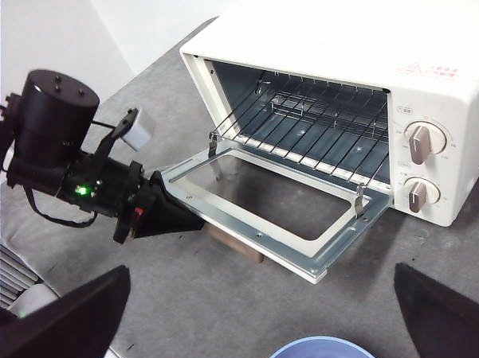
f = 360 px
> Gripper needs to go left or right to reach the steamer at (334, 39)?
right
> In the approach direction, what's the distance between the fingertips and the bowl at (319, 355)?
The bowl at (319, 355): 15.8 centimeters.
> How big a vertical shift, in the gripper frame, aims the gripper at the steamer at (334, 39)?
Move 8.3 centimeters up.
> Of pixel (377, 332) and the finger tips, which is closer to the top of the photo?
The finger tips are closer to the top edge than pixel (377, 332).
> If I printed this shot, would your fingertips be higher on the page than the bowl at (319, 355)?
Yes.
